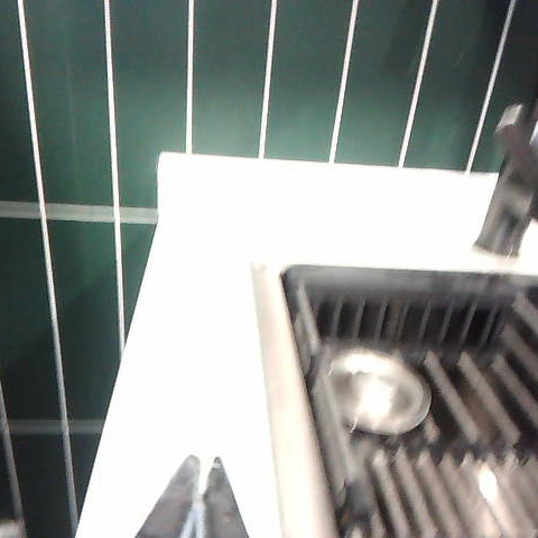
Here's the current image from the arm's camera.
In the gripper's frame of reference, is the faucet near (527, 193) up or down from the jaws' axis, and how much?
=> Move 2.9 inches down.
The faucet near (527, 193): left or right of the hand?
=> My answer: right.
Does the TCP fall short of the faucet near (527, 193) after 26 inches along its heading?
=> no
